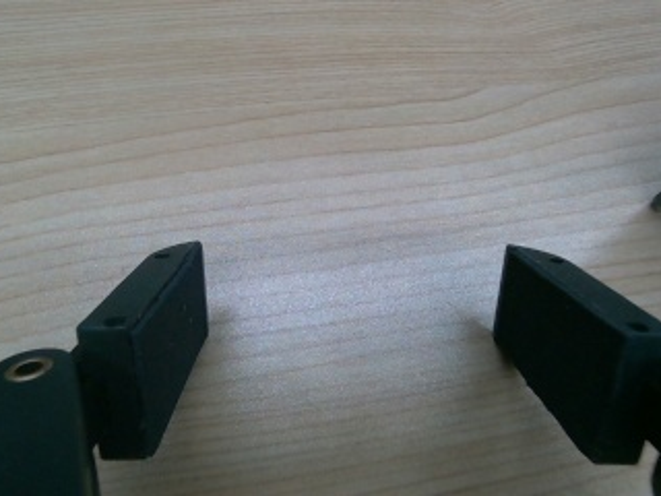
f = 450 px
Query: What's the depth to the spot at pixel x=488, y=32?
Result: Approximately 0.166 metres.
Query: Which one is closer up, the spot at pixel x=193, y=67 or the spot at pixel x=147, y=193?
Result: The spot at pixel x=147, y=193.
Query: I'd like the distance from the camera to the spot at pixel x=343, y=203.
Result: Approximately 0.127 metres.
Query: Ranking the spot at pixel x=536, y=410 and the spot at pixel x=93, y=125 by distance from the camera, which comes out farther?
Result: The spot at pixel x=93, y=125.
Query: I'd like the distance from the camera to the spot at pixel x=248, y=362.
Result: Approximately 0.104 metres.
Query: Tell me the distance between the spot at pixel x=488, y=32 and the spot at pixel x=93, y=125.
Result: Approximately 0.141 metres.
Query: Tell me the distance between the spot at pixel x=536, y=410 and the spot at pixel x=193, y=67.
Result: Approximately 0.144 metres.
